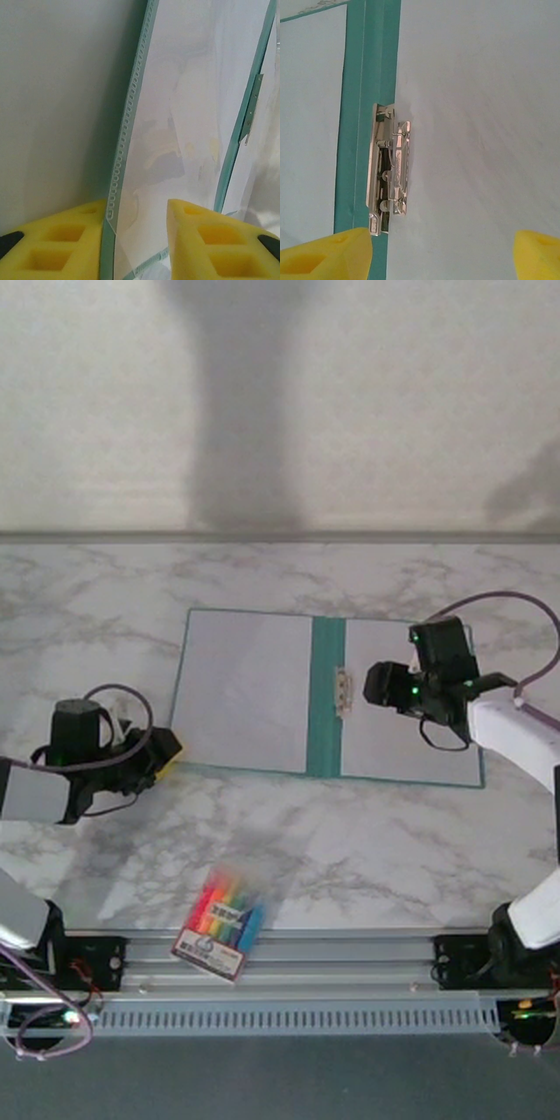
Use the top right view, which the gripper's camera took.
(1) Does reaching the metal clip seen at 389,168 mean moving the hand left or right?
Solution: Left
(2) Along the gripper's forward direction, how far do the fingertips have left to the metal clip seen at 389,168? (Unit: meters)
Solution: Around 0.092 meters
